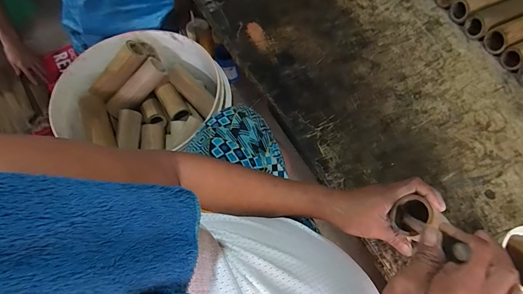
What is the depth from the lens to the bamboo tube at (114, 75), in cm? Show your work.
Opposite edges: (142, 43), (96, 97)
True span across the line of sight ≈ 17.2 cm
Apparent span = √((142 - 96)² + (97 - 43)²) = 71 px
Focal length ≈ 320 px
Depth = focal length × true span / apparent span = 320 × 17.2 / 71 = 77.5 cm
